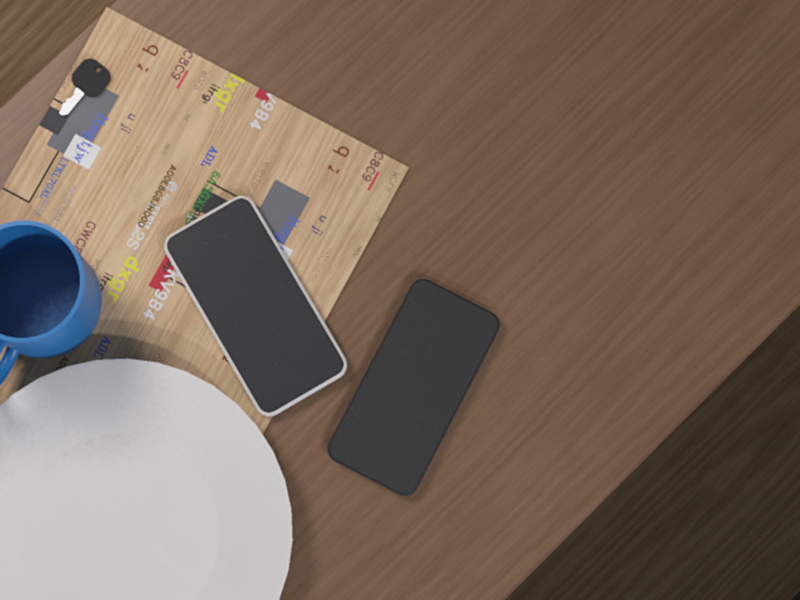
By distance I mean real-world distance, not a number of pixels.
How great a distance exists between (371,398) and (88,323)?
20.9 centimetres

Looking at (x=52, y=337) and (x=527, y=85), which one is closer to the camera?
(x=52, y=337)

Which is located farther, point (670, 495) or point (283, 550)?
point (670, 495)

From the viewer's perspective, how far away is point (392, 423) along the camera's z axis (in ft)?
5.073

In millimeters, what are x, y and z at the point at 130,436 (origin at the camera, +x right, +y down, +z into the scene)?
(-194, 98, 1545)

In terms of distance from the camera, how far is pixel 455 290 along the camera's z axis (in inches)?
61.75

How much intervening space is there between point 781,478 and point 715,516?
8.2 cm

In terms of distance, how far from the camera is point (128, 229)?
1569mm

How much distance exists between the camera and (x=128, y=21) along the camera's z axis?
5.219ft

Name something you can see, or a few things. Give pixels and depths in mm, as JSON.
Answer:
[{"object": "phone", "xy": [413, 387], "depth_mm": 1550}]

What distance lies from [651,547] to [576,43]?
0.827 metres

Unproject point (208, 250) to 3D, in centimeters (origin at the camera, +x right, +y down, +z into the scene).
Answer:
(-13.9, -3.6, 156.0)

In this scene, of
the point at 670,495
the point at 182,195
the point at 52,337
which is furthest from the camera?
the point at 670,495

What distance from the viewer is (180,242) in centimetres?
156.0

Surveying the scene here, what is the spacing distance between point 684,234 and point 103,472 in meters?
0.457

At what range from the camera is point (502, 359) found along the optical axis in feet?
5.125

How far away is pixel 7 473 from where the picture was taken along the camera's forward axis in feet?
5.030

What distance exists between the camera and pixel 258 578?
1520 mm
